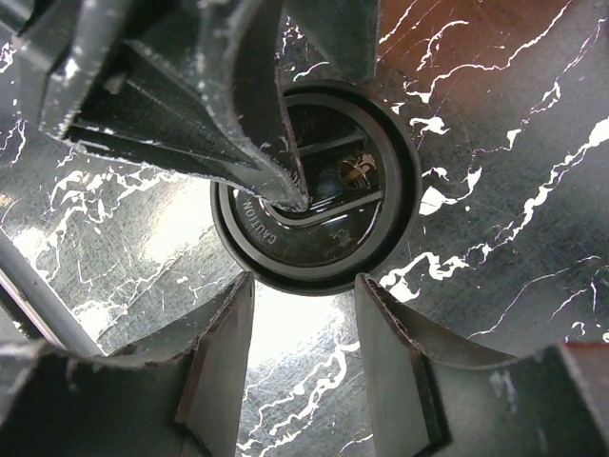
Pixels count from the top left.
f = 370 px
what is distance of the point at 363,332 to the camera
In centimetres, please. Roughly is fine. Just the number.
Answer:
12
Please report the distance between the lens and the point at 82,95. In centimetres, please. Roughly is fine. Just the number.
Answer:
6
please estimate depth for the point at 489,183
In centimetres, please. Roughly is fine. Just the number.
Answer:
23
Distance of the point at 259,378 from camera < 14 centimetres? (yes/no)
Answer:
no
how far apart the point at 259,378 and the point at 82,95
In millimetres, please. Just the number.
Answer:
238
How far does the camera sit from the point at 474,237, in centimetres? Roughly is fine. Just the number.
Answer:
23
